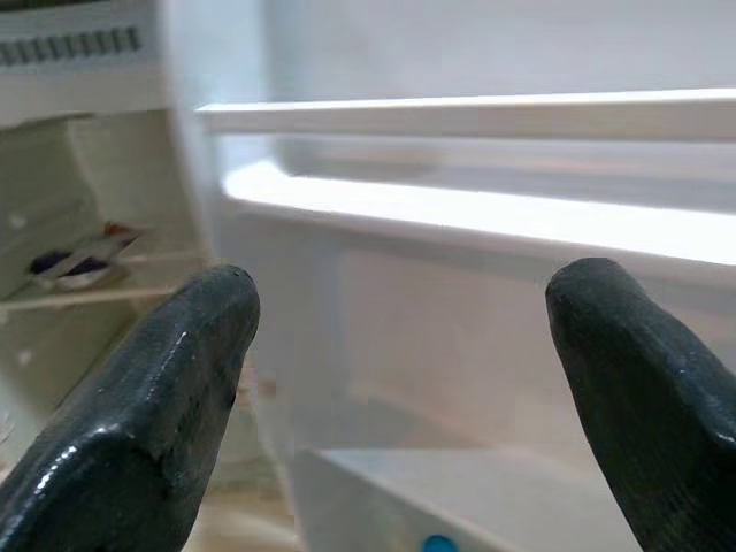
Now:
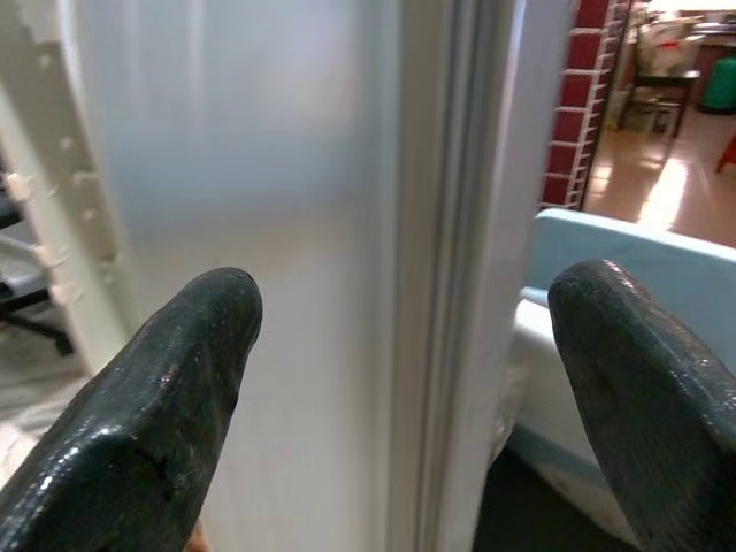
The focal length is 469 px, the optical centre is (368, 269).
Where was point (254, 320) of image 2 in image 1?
on the gripper
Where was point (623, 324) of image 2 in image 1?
on the gripper
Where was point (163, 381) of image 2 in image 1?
on the gripper
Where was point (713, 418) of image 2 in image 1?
on the gripper
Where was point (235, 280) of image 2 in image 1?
on the gripper
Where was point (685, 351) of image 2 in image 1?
on the gripper
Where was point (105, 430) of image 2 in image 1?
on the gripper
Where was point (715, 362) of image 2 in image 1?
on the gripper
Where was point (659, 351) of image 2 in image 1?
on the gripper
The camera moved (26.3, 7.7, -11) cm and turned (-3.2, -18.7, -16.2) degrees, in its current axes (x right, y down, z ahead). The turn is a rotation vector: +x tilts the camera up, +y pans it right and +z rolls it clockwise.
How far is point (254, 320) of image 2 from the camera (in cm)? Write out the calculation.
Same point in image 1: it moves with the camera, so can't triangulate
Estimated depth ≈ 9.3 cm
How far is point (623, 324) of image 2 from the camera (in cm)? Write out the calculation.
Same point in image 1: it moves with the camera, so can't triangulate
Estimated depth ≈ 7.3 cm
